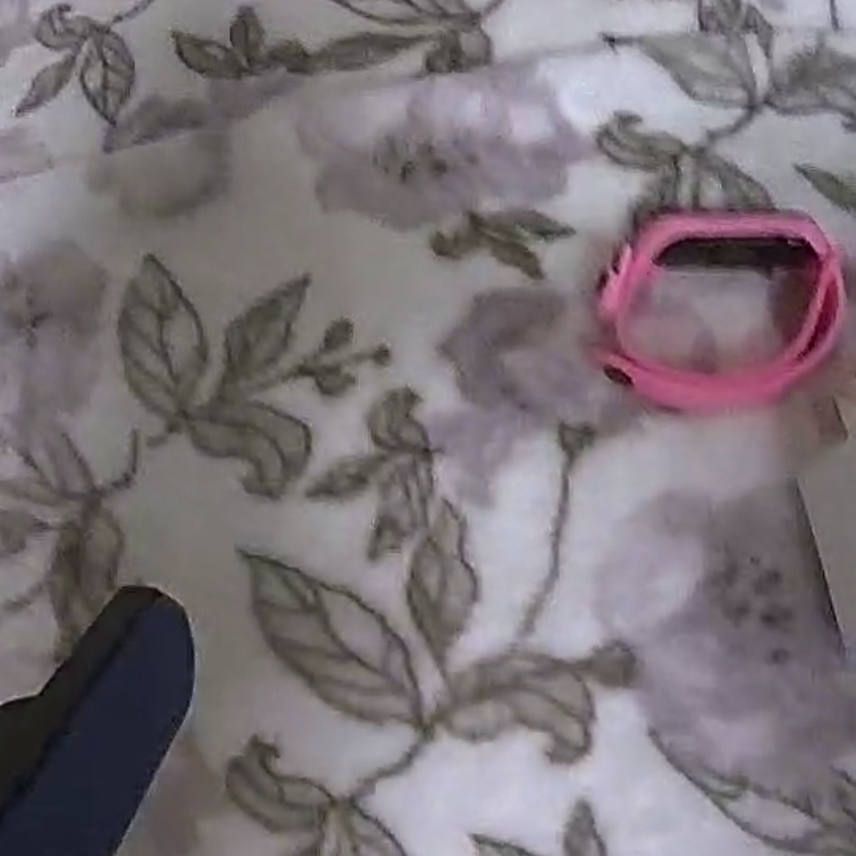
Input: Hit the pink rubbery wristband sideways toward the farthest side edge of the frame. Which way is that, right or left?
Output: left
Input: If this image were projected onto a see-through screen, is the pink rubbery wristband on the right or left for viewers behind the screen?
Output: left
